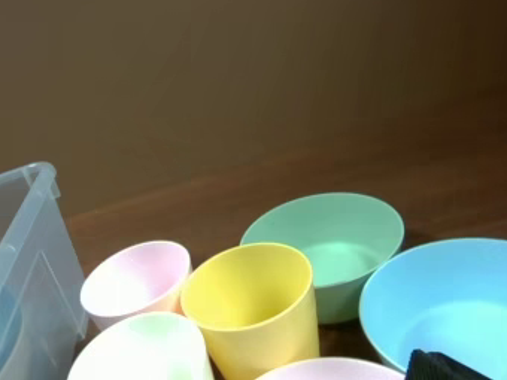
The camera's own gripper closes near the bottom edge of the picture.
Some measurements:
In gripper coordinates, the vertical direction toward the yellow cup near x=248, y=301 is down.
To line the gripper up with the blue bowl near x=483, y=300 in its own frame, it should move 19.0 cm to the right and 11.9 cm down.
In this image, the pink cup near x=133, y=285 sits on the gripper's left.
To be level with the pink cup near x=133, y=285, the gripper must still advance 22.3 cm.
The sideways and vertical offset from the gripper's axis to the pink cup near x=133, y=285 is 4.0 cm to the left and 13.7 cm down.
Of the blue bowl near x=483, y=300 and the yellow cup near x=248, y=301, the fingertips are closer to the yellow cup.
